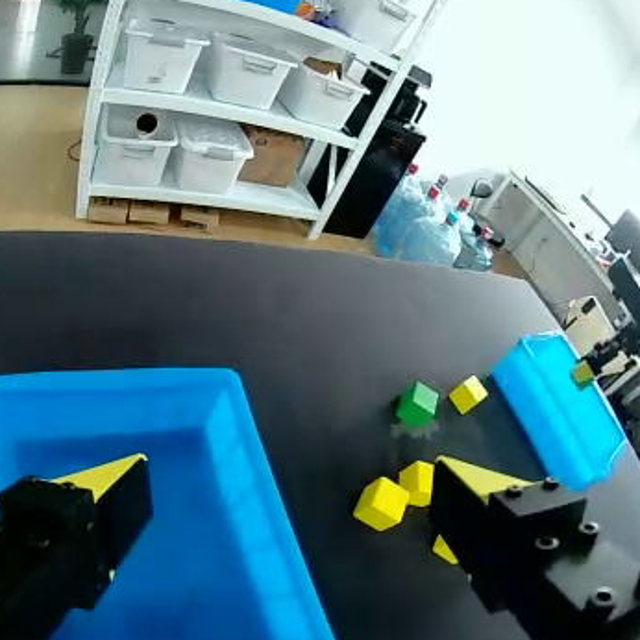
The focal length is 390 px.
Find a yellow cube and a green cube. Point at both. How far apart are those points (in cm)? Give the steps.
Yellow cube: at (380, 507), depth ≈ 27.0 cm
Green cube: at (417, 404), depth ≈ 36.3 cm
Gap in the image plane ≈ 8.3 cm
Depth gap = 36.3 - 27.0 = 9.3 cm
Distance = √(gap in the image plane² + depth gap²) = √(8.3² + 9.3²) = 12.5 cm
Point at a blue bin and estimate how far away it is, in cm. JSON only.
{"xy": [550, 359], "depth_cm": 54.1}
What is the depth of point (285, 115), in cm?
137.9
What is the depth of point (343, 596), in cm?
23.8
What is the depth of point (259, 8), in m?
1.023
